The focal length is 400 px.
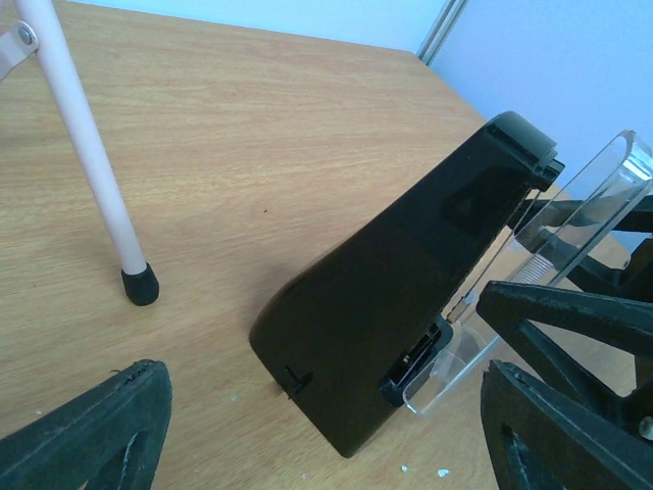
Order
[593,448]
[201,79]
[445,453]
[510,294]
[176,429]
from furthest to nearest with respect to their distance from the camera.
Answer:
[201,79]
[445,453]
[176,429]
[510,294]
[593,448]

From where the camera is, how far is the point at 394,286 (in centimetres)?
18.5

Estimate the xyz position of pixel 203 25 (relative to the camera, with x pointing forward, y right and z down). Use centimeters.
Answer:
(55.4, -16.7, -30.3)

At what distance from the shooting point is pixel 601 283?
7.43 inches

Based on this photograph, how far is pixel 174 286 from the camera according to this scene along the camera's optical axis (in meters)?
0.277

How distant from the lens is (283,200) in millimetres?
378

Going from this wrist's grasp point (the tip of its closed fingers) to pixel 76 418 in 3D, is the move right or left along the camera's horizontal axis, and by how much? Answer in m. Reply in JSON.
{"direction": "left", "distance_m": 0.041}

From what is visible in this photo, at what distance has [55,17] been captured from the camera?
0.167 metres

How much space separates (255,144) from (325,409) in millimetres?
281

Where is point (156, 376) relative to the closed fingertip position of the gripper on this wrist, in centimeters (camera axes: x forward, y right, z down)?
(-0.7, -3.8, -0.4)

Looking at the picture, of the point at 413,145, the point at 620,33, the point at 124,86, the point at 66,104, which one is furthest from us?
the point at 620,33

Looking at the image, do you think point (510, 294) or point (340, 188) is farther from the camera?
point (340, 188)

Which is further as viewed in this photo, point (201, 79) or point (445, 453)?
point (201, 79)

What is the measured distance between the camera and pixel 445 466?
0.875 feet

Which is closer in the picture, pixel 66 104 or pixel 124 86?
pixel 66 104

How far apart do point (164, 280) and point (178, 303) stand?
21 mm

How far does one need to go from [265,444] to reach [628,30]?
752 mm

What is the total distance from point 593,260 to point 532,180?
89 mm

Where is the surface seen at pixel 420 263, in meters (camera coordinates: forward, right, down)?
(0.174, 0.042, 0.009)

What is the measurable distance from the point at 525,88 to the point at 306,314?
700 millimetres

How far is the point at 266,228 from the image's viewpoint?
13.65 inches

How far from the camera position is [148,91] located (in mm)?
408

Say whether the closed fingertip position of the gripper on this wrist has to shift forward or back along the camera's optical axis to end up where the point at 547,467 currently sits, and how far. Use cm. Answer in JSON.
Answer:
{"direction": "back", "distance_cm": 2.6}

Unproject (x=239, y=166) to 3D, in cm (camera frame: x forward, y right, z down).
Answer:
(38.6, -8.1, -7.3)

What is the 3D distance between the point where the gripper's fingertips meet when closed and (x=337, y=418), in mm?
157

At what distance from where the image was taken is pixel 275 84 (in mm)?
522

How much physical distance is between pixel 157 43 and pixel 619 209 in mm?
508
